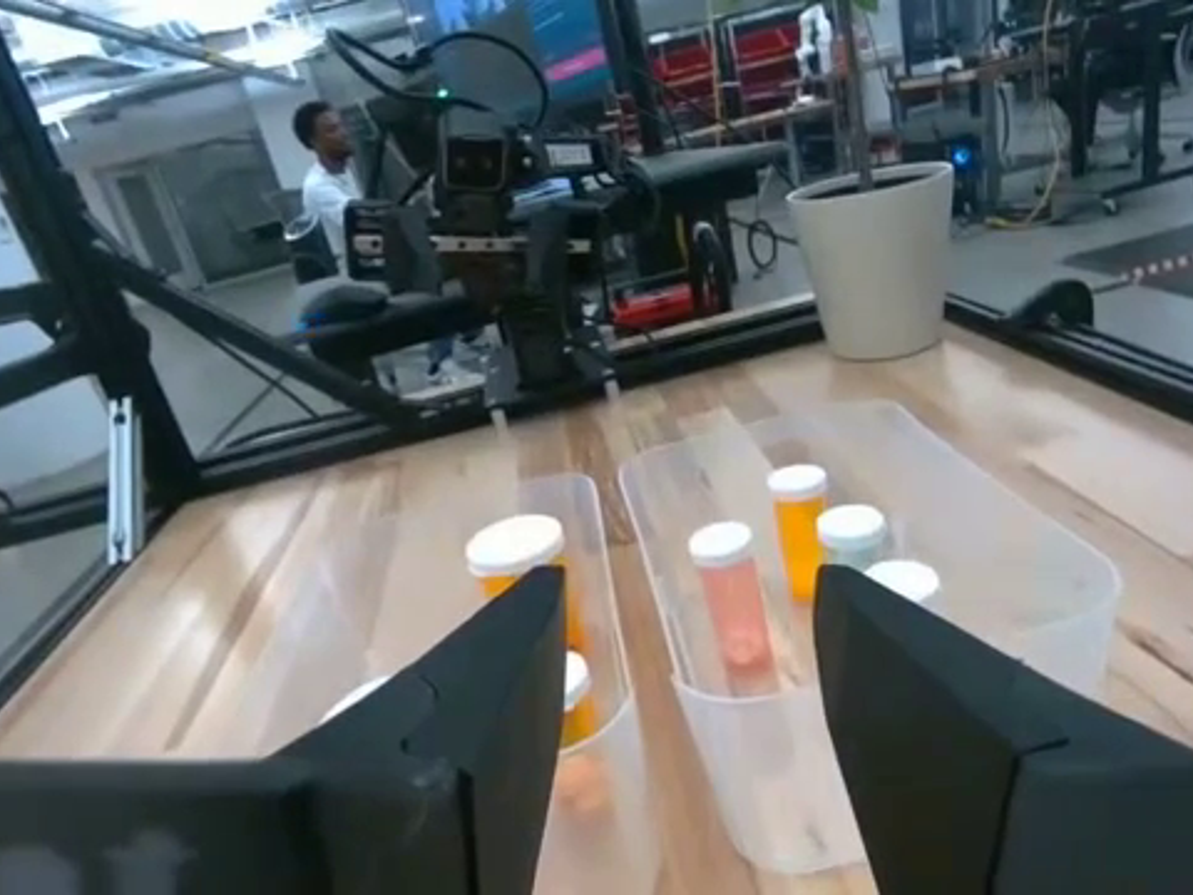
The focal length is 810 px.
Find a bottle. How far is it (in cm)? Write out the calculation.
Position in the image: (796, 483)
Edges: (797, 466), (797, 600)
Apparent size = 600 - 466 = 134 px
Physical size ~ 6.5 cm
Distance = focal length * physical size / apparent size = 810 * 6.5 / 134 = 39.3 cm
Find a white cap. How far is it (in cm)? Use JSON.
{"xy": [719, 545], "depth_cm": 35.4}
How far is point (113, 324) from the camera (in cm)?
70.2
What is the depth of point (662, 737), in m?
0.316
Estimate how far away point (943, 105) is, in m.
3.422
